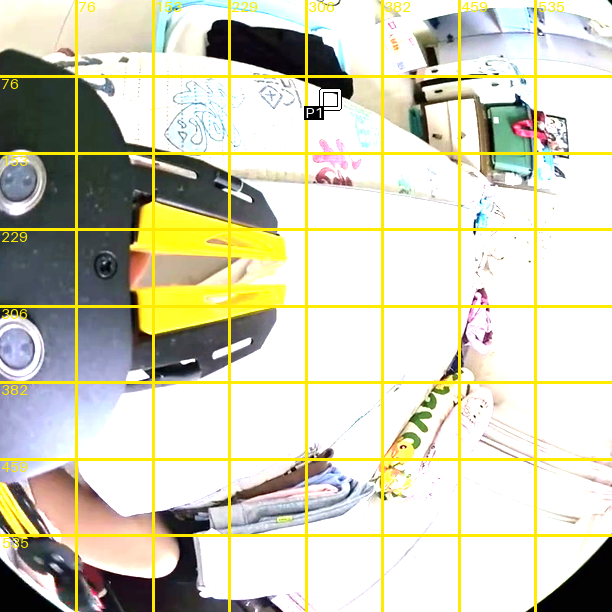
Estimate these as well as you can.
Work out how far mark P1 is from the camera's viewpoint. 285 mm
